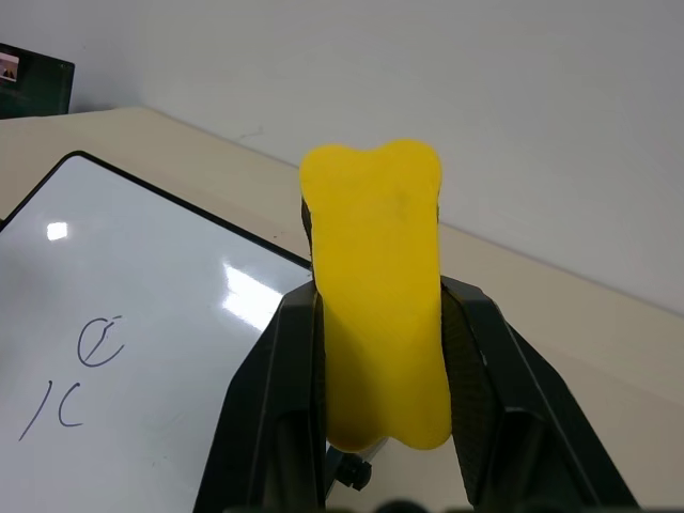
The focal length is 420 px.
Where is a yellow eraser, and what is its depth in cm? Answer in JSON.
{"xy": [371, 200], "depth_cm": 9.3}
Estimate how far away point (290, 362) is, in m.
0.07
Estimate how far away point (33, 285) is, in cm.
26.3
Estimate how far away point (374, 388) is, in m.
0.08
